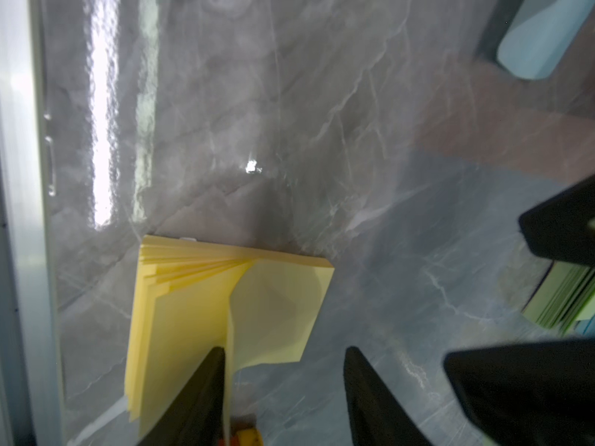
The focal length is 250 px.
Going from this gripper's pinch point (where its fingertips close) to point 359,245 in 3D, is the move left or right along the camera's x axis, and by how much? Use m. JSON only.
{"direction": "right", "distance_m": 0.033}

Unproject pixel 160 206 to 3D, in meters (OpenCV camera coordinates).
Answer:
(-0.049, -0.006, 0.087)

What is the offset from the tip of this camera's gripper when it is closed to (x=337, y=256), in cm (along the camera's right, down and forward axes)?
(2.3, -3.4, 2.5)

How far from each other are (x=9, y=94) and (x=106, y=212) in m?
0.037

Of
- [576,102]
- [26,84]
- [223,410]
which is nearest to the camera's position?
[26,84]

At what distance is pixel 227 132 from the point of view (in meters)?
0.084

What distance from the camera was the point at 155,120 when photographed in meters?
0.076

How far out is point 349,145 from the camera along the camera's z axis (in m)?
0.101

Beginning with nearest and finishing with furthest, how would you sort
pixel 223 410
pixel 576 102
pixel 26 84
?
pixel 26 84 < pixel 223 410 < pixel 576 102

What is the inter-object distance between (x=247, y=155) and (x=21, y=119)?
0.212ft

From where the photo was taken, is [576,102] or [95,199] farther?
[576,102]

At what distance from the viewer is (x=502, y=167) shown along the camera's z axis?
0.132 meters

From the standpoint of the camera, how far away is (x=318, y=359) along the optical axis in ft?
0.478

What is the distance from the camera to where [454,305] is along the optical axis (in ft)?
0.545

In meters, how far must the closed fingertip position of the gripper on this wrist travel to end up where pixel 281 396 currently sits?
0.070

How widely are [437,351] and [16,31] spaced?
0.246 metres

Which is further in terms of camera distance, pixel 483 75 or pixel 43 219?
pixel 483 75

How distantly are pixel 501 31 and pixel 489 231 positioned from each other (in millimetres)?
93

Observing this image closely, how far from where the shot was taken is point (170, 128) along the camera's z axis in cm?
7.9

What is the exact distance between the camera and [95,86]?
0.069m

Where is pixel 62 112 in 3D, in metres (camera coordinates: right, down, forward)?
(-0.068, -0.030, 0.068)

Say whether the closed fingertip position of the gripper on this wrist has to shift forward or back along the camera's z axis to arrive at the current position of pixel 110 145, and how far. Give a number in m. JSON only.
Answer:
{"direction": "back", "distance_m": 0.021}

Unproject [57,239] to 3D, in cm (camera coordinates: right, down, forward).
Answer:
(-8.1, 0.5, 8.0)

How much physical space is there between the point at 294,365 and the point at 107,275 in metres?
0.102

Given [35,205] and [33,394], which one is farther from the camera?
[33,394]

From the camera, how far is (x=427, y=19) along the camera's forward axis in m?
0.092

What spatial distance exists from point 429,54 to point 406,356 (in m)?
0.163
